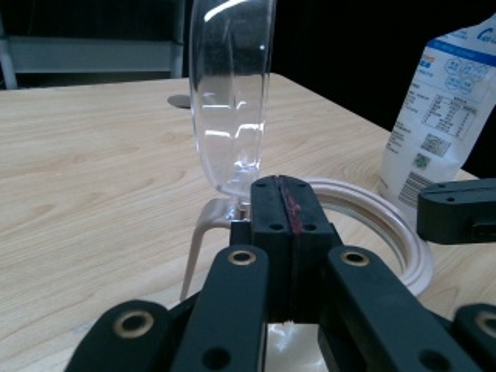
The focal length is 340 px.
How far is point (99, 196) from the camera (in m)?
0.278
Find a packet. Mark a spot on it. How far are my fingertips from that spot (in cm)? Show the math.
Where the fingertips would meet: pixel (273, 208), depth: about 11.4 cm
Packet: pixel (470, 56), depth: about 27.2 cm
Forward = object depth - fingertip depth = 27.2 - 11.4 = 15.8 cm
Right of the fingertips: about 17.4 cm
Down from the fingertips: about -11.3 cm
Distance = sqrt(forward^2 + right^2 + down^2) = sqrt(15.8^2 + 17.4^2 + (-11.3)^2) = 26.1 cm
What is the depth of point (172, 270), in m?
0.230
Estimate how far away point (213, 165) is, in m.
0.127
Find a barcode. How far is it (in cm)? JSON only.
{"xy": [409, 191], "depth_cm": 31.6}
